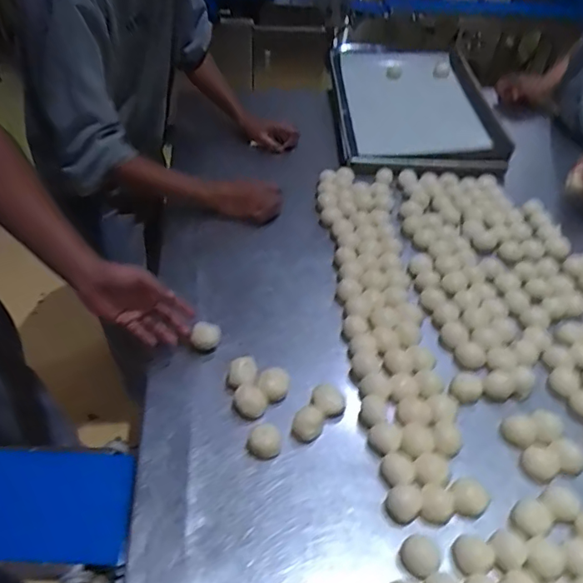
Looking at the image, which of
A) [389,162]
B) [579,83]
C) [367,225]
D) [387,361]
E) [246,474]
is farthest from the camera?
[579,83]

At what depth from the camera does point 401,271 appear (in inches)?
36.59

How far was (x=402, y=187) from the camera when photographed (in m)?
1.11

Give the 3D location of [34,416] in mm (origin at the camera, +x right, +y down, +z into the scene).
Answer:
(-557, 272, 1143)

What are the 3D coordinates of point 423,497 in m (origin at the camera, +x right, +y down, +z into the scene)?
(0.162, 0.253, 0.648)

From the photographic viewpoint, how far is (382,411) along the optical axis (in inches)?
29.14

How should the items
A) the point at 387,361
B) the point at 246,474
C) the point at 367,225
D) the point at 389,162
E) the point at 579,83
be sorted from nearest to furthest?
the point at 246,474 < the point at 387,361 < the point at 367,225 < the point at 389,162 < the point at 579,83

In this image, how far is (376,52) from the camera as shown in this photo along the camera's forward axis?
1.41 meters

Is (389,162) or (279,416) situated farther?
(389,162)

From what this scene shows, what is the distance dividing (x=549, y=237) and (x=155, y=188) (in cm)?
84.8

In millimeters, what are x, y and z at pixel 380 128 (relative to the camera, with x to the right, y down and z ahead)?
(250, -459, 1488)

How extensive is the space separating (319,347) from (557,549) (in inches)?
16.18

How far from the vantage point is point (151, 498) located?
2.162 ft

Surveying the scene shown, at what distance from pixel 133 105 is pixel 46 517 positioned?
75.9 cm

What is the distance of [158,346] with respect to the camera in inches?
32.31

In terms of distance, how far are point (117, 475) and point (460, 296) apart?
62.4cm

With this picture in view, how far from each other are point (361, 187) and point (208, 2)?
0.51 metres

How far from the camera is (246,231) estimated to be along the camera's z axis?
109.0 centimetres

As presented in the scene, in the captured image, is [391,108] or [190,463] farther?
[391,108]

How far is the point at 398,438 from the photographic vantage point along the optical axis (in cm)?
71.3

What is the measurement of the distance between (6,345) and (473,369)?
89.3cm

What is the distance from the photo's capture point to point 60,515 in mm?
750
